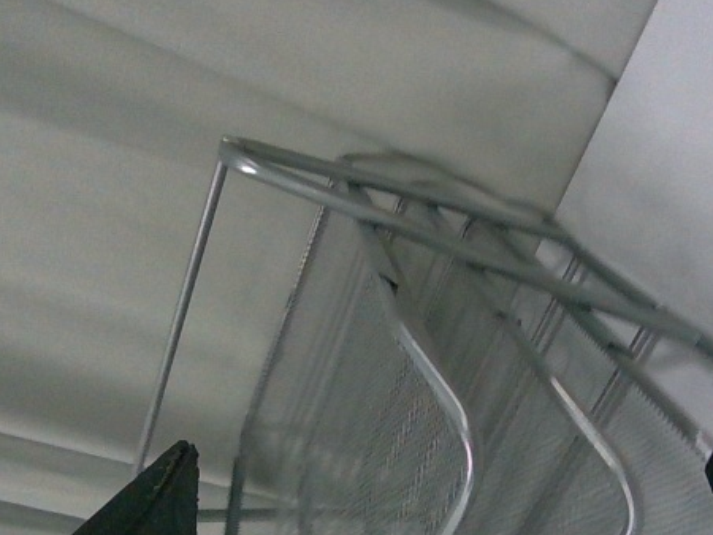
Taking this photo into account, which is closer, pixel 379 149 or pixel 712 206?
pixel 712 206

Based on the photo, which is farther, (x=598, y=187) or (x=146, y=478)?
(x=598, y=187)

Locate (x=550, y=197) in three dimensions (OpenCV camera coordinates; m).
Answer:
(0.163, -0.059, 0.528)

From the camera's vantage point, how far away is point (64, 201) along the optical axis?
48.7cm

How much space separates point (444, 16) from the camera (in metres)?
0.451

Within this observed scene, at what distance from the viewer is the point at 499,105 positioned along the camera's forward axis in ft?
1.555

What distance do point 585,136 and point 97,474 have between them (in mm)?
493

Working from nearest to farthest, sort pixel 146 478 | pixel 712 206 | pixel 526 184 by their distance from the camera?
pixel 146 478 < pixel 712 206 < pixel 526 184

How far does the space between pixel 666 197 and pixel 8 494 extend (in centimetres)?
56.0

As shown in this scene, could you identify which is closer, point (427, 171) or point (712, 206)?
point (712, 206)

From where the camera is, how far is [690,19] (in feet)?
1.435

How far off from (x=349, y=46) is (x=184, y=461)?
39.6 cm

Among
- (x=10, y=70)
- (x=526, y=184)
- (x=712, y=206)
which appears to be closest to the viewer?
(x=712, y=206)

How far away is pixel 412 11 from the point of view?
1.467 ft

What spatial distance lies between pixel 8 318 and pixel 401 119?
1.128ft

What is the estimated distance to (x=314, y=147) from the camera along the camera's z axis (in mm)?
506

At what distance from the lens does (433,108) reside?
1.545 feet

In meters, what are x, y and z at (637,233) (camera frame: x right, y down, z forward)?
(0.191, -0.023, 0.422)

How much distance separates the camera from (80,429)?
0.542 metres

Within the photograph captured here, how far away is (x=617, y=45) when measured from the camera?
479 mm

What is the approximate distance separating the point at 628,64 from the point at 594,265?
0.556 ft

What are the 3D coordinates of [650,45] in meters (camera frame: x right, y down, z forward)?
(0.220, -0.166, 0.470)

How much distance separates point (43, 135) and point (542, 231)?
1.247ft
